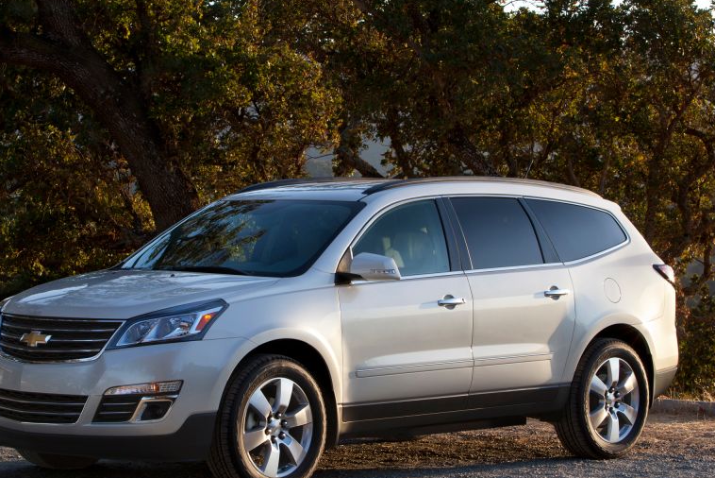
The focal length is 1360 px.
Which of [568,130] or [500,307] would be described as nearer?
[500,307]

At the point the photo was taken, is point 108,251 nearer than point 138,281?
No

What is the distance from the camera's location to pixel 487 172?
74.7ft

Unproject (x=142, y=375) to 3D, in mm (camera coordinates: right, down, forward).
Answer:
(-1186, 754, 7498)

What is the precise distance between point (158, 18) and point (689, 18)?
28.3 feet

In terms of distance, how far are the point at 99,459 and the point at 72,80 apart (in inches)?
437

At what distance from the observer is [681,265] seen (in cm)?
2561

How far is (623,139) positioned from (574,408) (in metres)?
14.3

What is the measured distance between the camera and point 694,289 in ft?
85.2

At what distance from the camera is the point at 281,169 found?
19302 mm

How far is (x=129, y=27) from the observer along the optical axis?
1960 cm

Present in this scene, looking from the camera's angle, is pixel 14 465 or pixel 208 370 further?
pixel 14 465

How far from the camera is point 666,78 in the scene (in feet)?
74.1

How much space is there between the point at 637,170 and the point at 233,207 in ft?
51.9

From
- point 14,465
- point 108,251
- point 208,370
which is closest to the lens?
point 208,370

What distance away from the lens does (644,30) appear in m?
22.4

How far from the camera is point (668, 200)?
24.9 metres

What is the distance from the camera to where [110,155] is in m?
19.9

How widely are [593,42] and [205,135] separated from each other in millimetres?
7261

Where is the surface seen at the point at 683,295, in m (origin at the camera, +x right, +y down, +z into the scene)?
(5.75, 0.99, 24.48)

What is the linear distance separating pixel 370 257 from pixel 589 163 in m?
16.0

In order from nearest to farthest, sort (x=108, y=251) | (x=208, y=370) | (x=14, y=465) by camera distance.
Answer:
(x=208, y=370), (x=14, y=465), (x=108, y=251)

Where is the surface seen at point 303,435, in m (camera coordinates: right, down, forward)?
(-0.32, 1.16, 8.04)
